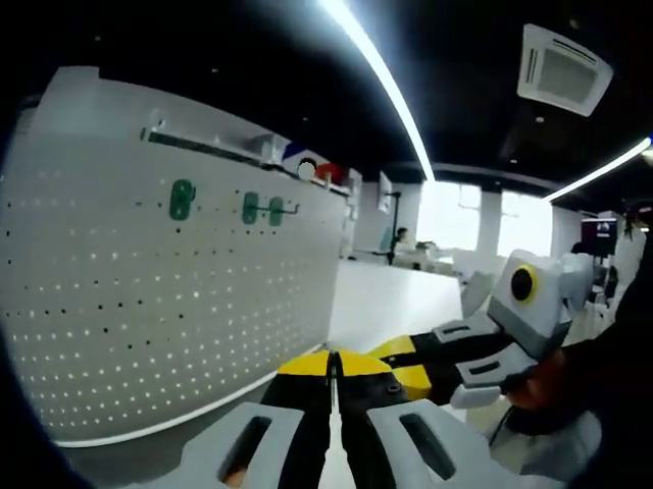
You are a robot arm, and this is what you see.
Q: Can you tell how far pixel 329,268 is from the camera in cm? Number only.
A: 48.5
Q: quick check: pixel 204,288 or pixel 356,210 closer to cam?
A: pixel 204,288
Q: distance camera pixel 311,192
[cm] Number only.
A: 38.9
Q: Ranking pixel 273,355 and pixel 472,179 by distance from the camera, which comes out farther?
A: pixel 472,179
Q: Say whether pixel 278,317 is located less than 90 cm from the camera that shot this.
A: yep
Q: How far would I have to move to get from pixel 204,288 to pixel 472,179 in a straight line in cm? Number only.
A: 589.7
Q: dist pixel 356,210 to pixel 329,268 in cm? Number only.
A: 431.5
